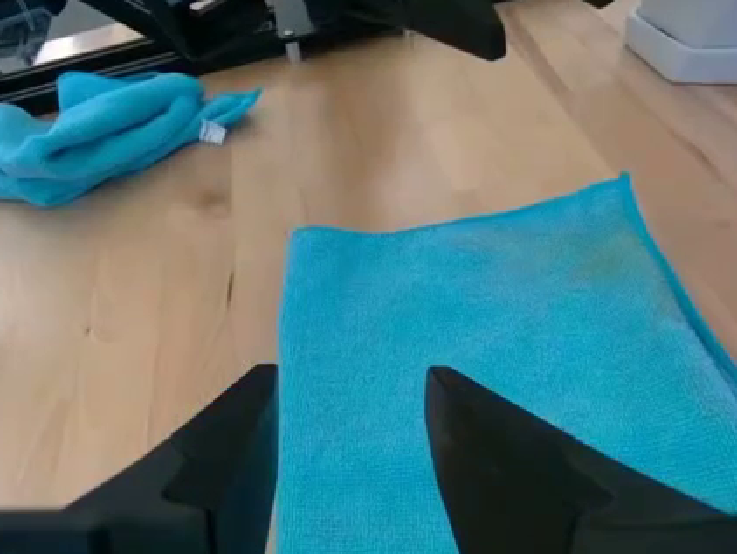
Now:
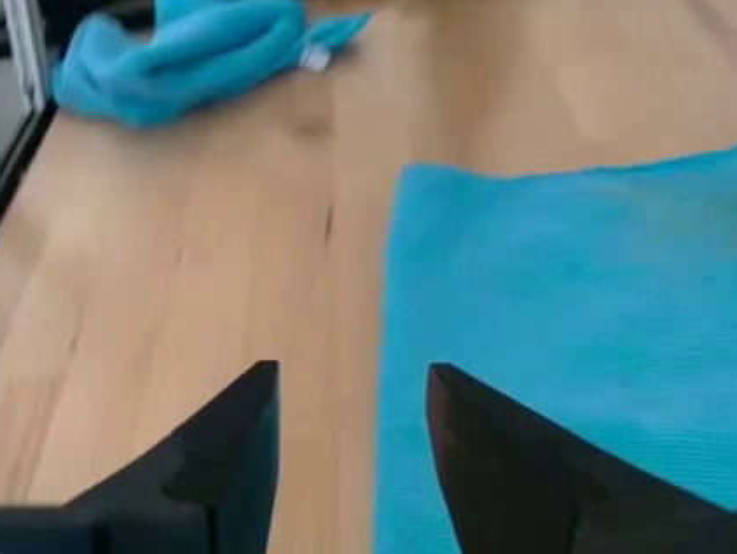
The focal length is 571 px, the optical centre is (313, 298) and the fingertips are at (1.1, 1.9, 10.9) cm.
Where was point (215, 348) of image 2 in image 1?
[124, 418]
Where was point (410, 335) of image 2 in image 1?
[308, 383]
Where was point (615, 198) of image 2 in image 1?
[479, 244]
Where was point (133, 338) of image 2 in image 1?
[43, 415]
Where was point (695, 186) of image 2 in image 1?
[543, 228]
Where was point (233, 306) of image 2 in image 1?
[140, 375]
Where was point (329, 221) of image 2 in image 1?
[230, 286]
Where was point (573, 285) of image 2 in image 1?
[448, 325]
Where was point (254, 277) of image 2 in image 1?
[159, 345]
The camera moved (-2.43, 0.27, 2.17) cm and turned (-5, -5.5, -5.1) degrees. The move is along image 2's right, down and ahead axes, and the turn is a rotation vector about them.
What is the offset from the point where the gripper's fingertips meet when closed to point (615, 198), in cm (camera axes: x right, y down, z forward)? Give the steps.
In image 1: (479, 244)
Lens distortion: small
Without the rotation = (479, 244) rotated by (5, 5.5, 5.1) degrees = (549, 209)
Disparity in x = 549 - 615 = -66 px
Pixels from centre = 549 - 313 = 236 px
Depth = (focal length * move right - pixels from centre * move ahead) / disparity = (571 * (-2.43) - 236 * 2.17) / (-66) = (-1387.53 - 512.12) / (-66) = -1899.65 / (-66) = 28.8 cm
Right of the camera ≈ 15.4 cm
Down from the camera ≈ -5.1 cm
Offset = (right, down, depth) - fingertips = (15.4, -5.1, 28.8) - (1.1, 1.9, 10.9) = (14.3, -7.0, 17.9) cm
Would the fingertips close on that exact spot? no
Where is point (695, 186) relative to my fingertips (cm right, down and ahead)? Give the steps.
In image 1: (543, 228)
Lens distortion: small
Without the rotation = (543, 228) rotated by (5, 5.5, 5.1) degrees = (621, 197)
Disparity in x = 621 - 695 = -74 px
Pixels from centre = 621 - 313 = 308 px
Depth = (focal length * move right - pixels from centre * move ahead) / disparity = (571 * (-2.43) - 308 * 2.17) / (-74) = (-1387.53 - 668.36) / (-74) = -2055.89 / (-74) = 27.8 cm
Right of the camera ≈ 18.9 cm
Down from the camera ≈ -5.6 cm
Offset = (right, down, depth) - fingertips = (18.9, -5.6, 27.8) - (1.1, 1.9, 10.9) = (17.8, -7.5, 16.9) cm
Would the fingertips close on that exact spot? no
